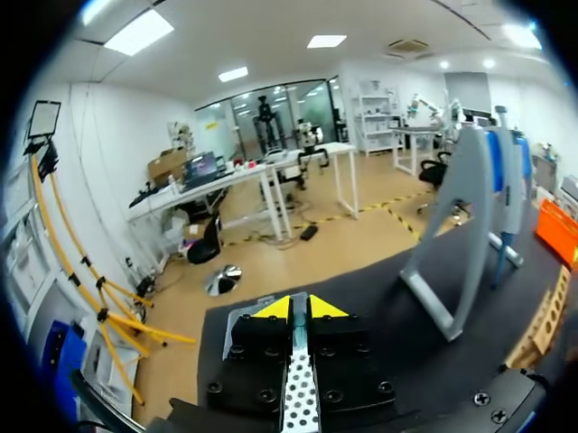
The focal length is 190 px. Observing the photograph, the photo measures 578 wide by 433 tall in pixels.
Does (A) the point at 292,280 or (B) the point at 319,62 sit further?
(B) the point at 319,62

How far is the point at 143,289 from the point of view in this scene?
1.479 m

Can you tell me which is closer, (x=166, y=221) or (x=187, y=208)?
(x=166, y=221)

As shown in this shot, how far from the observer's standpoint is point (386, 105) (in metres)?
3.682

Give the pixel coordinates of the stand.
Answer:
(470,180)

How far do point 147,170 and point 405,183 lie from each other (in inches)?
151.46

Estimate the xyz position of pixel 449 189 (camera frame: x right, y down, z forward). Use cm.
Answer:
(17.0, -4.1, 16.5)

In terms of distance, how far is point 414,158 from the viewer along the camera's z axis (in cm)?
251.0

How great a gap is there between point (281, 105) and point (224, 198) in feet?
10.812

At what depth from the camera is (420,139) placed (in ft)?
12.760

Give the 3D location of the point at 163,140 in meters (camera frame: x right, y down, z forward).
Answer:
(-2.500, -1.582, 2.613)

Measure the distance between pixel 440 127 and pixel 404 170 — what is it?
1048 mm

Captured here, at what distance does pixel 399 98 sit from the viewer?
11.685 feet

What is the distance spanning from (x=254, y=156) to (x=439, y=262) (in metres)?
5.616

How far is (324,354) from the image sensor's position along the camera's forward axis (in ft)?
0.220

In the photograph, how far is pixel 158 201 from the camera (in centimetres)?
140.4

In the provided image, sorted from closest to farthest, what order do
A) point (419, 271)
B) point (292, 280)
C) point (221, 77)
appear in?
1. point (419, 271)
2. point (292, 280)
3. point (221, 77)

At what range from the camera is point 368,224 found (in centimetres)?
181.8
